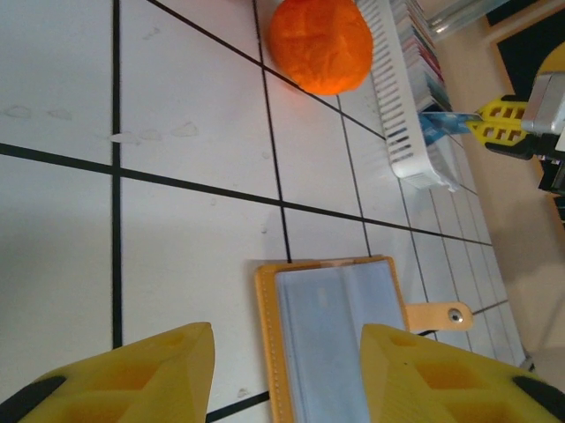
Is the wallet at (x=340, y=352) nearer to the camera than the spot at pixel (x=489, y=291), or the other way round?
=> wallet at (x=340, y=352)
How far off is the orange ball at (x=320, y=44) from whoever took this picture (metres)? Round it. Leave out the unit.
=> 0.22
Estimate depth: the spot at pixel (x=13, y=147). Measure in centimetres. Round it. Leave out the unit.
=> 11
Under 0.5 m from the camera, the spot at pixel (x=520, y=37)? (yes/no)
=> no
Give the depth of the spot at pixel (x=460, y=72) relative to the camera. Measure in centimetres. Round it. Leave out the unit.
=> 77
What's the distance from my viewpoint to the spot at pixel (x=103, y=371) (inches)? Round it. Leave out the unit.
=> 3
